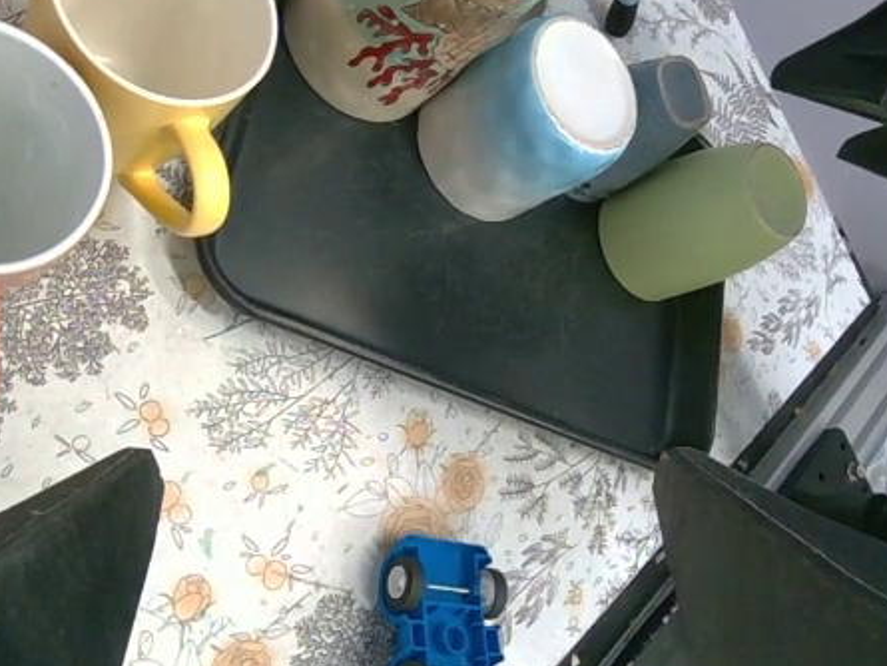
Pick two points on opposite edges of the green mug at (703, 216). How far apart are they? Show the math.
Real span ≈ 12.2 cm
Edges: (608, 265), (799, 169)
Span in the image = √((799 - 608)² + (265 - 169)²) = 214 px
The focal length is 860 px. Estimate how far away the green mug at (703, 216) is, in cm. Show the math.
Distance from the camera = focal length · real span / span in the image = 860 · 12.2 / 214 = 49.0 cm
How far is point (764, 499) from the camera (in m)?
0.114
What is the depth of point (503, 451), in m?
0.471
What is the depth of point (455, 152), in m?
0.454
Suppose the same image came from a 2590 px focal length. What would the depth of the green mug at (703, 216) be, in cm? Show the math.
Distance from the camera = focal length · real span / span in the image = 2590 · 12.2 / 214 = 147.7 cm
